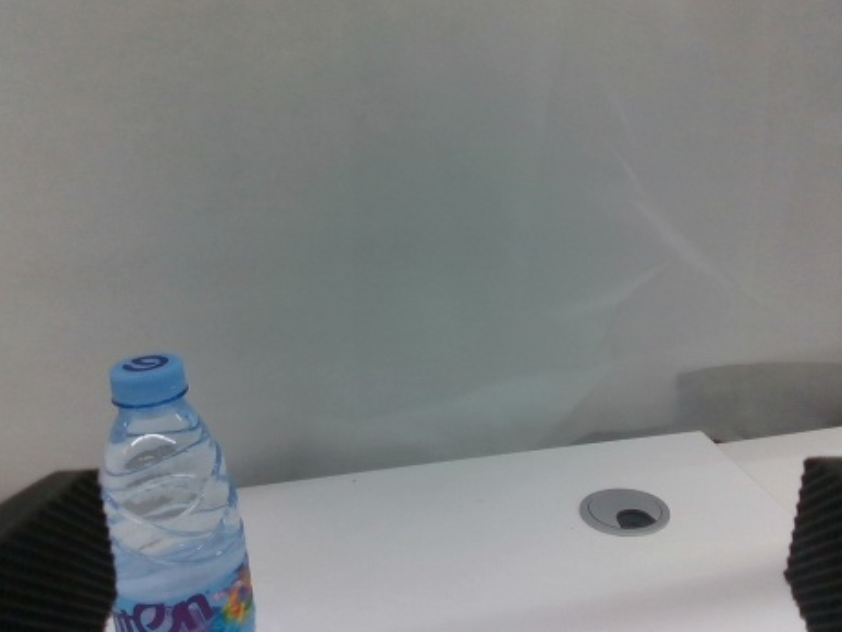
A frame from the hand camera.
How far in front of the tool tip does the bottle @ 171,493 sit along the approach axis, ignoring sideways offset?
0.194 m
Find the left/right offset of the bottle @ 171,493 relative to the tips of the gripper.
left by 0.112 m
